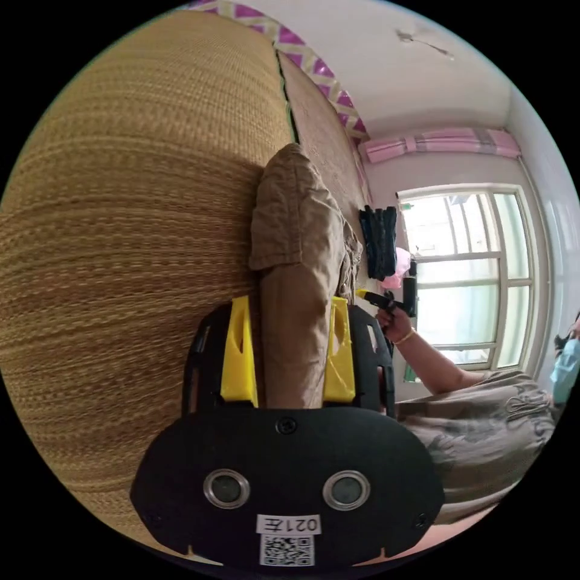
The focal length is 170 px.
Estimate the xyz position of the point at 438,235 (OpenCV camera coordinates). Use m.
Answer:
(1.479, -0.594, 1.273)

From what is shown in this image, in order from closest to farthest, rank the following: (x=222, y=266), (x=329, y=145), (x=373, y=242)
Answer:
(x=222, y=266), (x=329, y=145), (x=373, y=242)

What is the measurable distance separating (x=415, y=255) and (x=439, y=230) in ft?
1.24

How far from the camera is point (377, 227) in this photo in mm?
736

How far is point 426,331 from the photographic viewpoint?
1482 millimetres

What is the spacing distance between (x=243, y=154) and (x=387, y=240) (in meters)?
0.78

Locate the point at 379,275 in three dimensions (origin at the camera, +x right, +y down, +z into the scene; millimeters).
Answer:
(447, -98, 795)

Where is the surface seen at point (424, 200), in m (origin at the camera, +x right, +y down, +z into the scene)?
(1.355, -0.958, 1.260)

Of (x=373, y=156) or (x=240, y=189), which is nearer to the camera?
(x=240, y=189)

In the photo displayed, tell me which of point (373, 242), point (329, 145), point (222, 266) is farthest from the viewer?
point (373, 242)

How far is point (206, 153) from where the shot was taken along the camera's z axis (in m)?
0.13

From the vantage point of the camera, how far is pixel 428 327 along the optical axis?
4.811 ft

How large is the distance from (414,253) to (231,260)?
188.5 cm

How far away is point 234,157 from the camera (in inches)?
6.38

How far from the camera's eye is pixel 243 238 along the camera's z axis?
175 millimetres

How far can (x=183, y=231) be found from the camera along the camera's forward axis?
122mm

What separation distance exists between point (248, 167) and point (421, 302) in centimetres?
194.3

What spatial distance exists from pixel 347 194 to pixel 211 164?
638 millimetres

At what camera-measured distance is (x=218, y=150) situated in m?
0.14

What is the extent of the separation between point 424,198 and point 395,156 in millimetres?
519

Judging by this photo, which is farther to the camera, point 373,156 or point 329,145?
point 373,156
